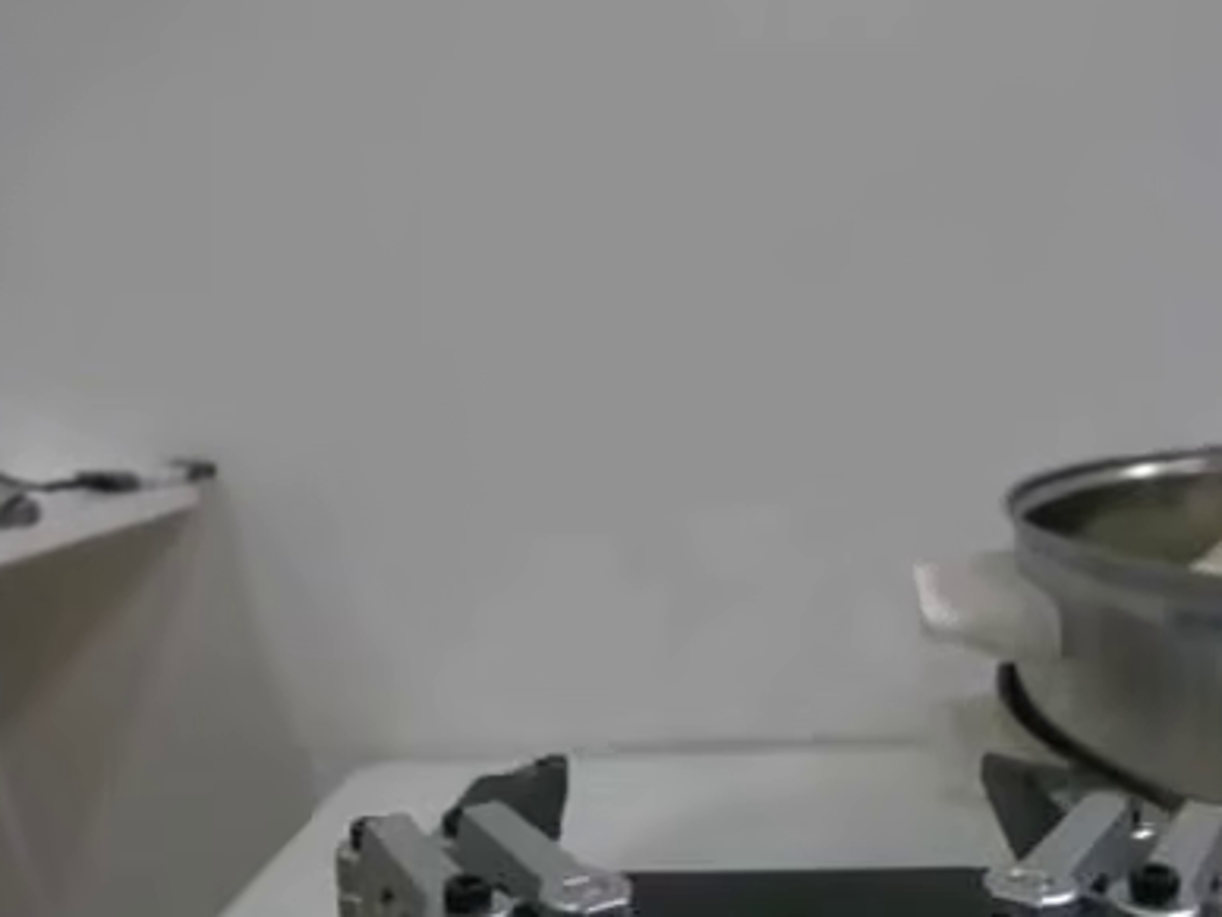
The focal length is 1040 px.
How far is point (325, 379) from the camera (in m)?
0.707
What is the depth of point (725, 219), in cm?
66.4
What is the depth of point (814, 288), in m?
0.668
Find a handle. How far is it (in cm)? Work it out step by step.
Position in the image: (984, 609)
Edge pixels: (921, 606), (1053, 606)
Size in pixels = 1053 - 921 = 132 px
True size ≈ 4.5 cm
Distance from the camera = focal length * true size / size in pixels = 1040 * 4.5 / 132 = 35.5 cm
